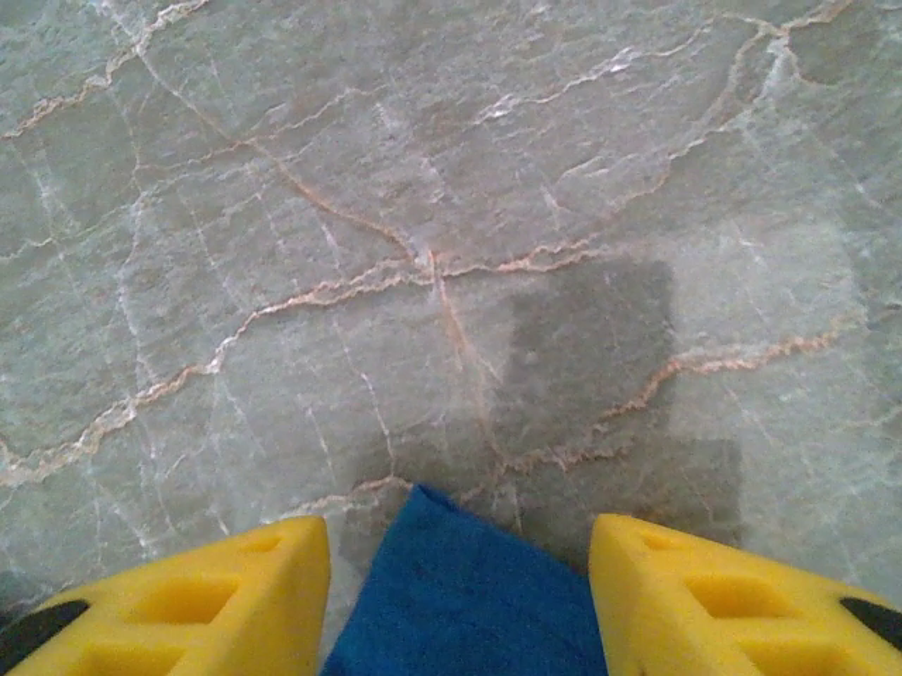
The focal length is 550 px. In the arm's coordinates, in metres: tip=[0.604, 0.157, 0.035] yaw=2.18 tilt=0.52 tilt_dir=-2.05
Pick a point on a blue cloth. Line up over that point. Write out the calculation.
Blue cloth: at (458, 599)
Where the gripper would land: (468, 526)
Offset right in the image: about -0.002 m
Offset up in the image: about -0.013 m
Image right, in the arm's axes = (cos(yaw), sin(yaw)) = (cos(2.18), sin(2.18)) = (-0.572, 0.820)
Image up, in the arm's axes = (-sin(yaw), cos(yaw)) = (-0.820, -0.572)
Move = offset right * image right + offset up * image up = -0.002 * (-0.572, 0.820) + (-0.013) * (-0.820, -0.572) = (0.012, 0.006) m
New position = tip + move = (0.604, 0.157) + (0.012, 0.006) = (0.616, 0.163) m
Length of the move = sqrt(0.012^2 + 0.006^2) = 0.013 m
Lined up to begin with (within 0.02 m)? 0.013 < 0.02, so yes
